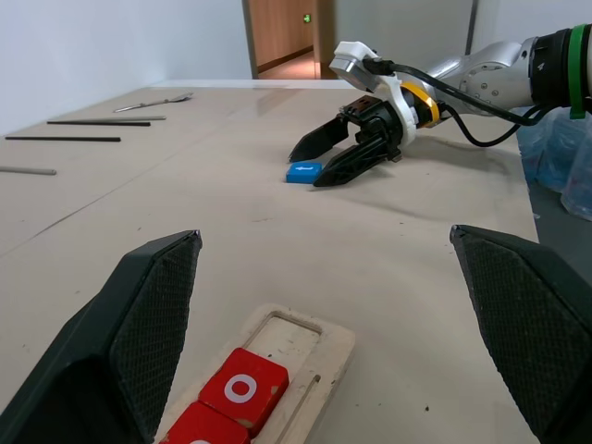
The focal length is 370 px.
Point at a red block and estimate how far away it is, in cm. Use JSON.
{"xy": [245, 390], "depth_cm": 16.0}
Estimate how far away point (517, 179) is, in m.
0.34
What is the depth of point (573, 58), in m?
0.29
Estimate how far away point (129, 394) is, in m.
0.06
